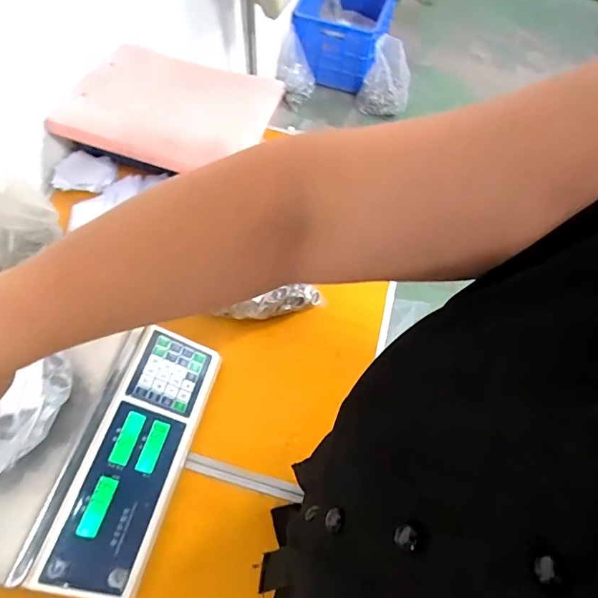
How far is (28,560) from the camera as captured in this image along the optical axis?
0.443 metres

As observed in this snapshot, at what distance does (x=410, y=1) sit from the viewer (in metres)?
2.284

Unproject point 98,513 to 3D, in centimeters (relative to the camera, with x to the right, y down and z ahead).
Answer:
(-21.6, 23.0, 48.9)

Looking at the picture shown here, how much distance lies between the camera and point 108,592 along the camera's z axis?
18.72 inches

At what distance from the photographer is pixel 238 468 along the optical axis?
570 mm

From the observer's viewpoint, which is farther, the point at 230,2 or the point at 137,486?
the point at 230,2

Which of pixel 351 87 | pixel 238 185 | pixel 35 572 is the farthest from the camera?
pixel 351 87

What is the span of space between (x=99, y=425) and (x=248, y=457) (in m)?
0.183

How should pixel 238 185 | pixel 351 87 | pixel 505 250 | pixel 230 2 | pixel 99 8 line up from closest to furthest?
pixel 505 250
pixel 238 185
pixel 230 2
pixel 99 8
pixel 351 87

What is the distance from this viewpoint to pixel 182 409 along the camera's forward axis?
0.562m

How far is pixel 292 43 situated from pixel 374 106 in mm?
406

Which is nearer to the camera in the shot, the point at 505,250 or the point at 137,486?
the point at 505,250

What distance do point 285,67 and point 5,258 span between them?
1336 mm

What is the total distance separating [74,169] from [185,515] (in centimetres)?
56.2

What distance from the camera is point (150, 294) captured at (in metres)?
0.258

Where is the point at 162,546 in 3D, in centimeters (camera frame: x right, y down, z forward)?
(-16.1, 29.2, 53.3)

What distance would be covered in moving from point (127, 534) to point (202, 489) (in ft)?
0.308

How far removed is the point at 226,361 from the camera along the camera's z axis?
61.0 centimetres

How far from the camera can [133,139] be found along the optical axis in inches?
26.38

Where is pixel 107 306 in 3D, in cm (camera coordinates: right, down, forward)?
(-10.8, 0.4, 25.4)

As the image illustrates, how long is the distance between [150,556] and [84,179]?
570 mm

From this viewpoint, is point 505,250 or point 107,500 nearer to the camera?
point 505,250

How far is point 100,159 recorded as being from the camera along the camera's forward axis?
748mm
